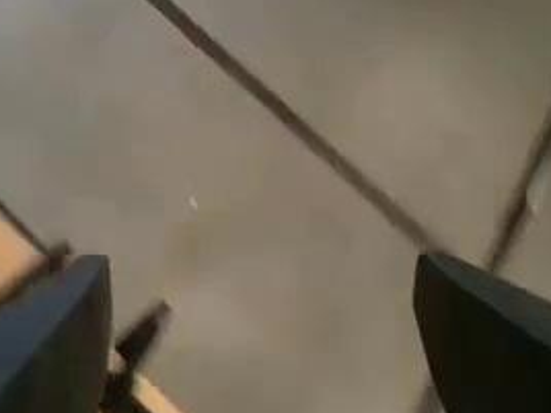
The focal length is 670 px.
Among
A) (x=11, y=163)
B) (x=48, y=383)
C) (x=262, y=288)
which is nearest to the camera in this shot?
(x=48, y=383)

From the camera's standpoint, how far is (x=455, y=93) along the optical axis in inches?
100.12

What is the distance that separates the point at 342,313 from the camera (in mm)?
1770

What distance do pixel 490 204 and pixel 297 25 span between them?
888mm

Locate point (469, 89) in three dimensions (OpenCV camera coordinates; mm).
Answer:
(734, -451, 2606)

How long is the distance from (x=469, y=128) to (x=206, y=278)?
1.306 m

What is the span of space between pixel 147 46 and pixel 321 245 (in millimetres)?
754

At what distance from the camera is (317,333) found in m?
1.702

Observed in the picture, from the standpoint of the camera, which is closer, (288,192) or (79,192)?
(79,192)

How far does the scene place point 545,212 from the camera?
2460 mm

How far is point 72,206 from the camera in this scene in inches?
59.67

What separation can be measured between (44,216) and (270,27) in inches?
42.71

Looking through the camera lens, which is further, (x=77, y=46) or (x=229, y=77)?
(x=229, y=77)

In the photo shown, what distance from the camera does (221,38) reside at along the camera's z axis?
6.735ft

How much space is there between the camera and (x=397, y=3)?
104.64 inches

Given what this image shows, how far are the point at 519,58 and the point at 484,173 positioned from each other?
79.6 centimetres

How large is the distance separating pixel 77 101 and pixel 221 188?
17.21 inches

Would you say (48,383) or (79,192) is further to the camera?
(79,192)

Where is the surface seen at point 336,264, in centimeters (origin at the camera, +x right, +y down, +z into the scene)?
(15.9, 15.3, 184.5)

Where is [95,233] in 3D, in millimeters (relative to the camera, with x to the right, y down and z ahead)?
(-417, 61, 1514)

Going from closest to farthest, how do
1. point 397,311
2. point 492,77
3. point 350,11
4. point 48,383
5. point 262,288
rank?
point 48,383 → point 262,288 → point 397,311 → point 350,11 → point 492,77

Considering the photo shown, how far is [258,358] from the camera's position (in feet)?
5.174

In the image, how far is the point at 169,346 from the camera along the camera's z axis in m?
1.478
